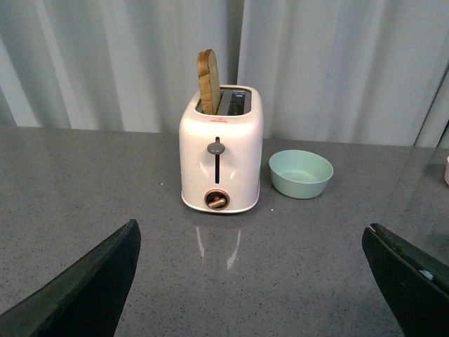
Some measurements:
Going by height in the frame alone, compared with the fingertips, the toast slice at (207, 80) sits higher.
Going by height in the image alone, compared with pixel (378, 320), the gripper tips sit higher.
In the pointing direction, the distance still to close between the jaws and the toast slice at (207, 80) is 36.1 cm.
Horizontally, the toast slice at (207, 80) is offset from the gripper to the left.
